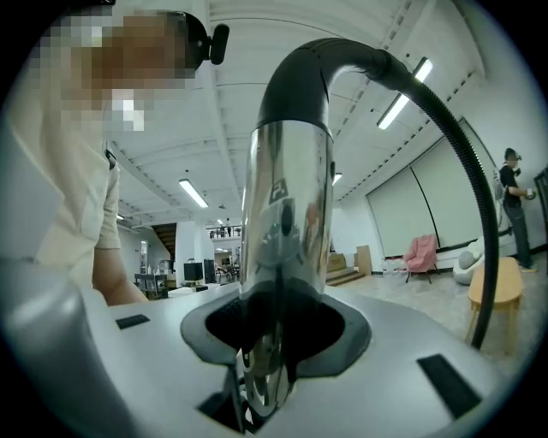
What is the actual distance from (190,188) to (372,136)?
12.143 ft

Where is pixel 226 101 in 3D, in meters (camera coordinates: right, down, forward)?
(-0.604, -1.465, 1.233)

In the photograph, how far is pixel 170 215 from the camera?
12.347 feet

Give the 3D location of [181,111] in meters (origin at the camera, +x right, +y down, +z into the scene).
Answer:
(-1.211, -1.385, 1.165)

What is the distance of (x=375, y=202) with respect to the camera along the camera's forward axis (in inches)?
135.81

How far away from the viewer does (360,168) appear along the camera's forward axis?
9.624 ft

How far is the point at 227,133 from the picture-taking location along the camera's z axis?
1.69 m

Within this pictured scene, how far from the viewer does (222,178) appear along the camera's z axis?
104.88 inches

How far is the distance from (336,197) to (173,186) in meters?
5.02

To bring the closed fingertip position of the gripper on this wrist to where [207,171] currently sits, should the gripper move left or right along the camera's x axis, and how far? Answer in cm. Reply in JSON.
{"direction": "left", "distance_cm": 135.9}

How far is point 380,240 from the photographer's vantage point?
332.3 cm

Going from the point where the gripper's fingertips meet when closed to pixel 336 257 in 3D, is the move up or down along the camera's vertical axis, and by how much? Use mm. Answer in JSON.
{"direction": "down", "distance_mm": 1437}

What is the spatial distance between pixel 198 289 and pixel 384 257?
182.06 inches

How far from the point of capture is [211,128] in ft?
5.10

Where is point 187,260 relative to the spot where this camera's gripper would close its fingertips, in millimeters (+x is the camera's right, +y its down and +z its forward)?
(-2960, 1376, 3730)

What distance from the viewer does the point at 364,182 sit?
11.685 feet

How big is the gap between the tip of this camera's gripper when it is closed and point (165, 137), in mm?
2472

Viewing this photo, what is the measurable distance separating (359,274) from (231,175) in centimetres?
466.1

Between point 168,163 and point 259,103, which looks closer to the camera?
point 259,103

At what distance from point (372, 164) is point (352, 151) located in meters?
1.00

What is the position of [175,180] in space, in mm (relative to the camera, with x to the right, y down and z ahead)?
(-2208, -837, 2400)

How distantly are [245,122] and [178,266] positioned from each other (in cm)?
456.6

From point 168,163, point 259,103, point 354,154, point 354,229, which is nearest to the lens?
point 259,103

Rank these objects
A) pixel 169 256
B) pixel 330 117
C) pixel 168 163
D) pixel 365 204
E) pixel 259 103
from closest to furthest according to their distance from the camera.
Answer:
pixel 259 103, pixel 330 117, pixel 168 163, pixel 365 204, pixel 169 256

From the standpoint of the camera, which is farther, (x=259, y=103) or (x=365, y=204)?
(x=365, y=204)

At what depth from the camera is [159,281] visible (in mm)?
3073

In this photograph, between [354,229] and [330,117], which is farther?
[354,229]
